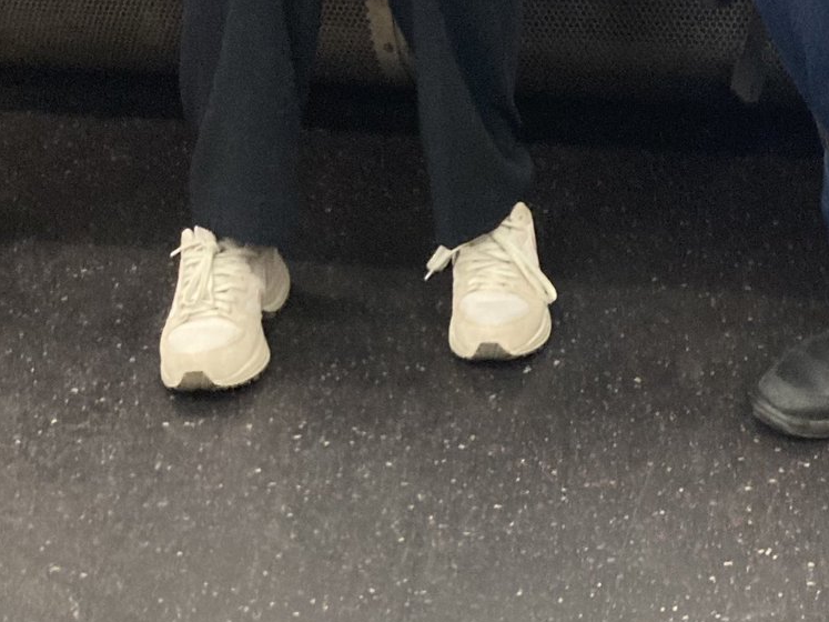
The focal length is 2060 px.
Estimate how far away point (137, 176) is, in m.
2.265
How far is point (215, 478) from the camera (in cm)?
175.9
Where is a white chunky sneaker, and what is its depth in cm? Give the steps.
Location: (220, 312)
Endpoints: (198, 388), (240, 246)
Span in the image = sqrt((240 - 198)^2 + (388 - 246)^2) = 148 px
Physical span ≈ 13.4 cm
Distance from the camera = focal length * physical span / span in the image = 2060 * 13.4 / 148 = 186.5 cm
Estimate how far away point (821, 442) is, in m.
1.770
